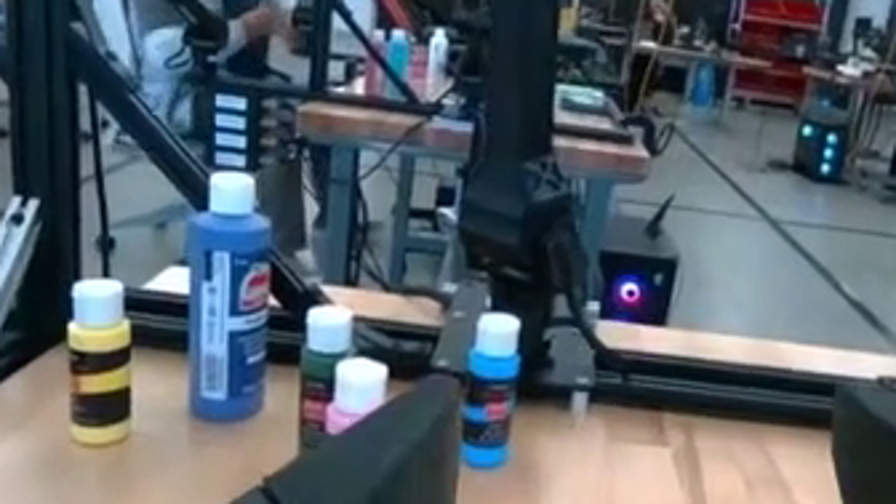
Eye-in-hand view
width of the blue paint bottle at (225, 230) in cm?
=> ~4.7 cm
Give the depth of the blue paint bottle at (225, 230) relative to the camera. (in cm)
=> ~54.6 cm
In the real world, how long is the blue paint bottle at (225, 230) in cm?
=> ~16.6 cm
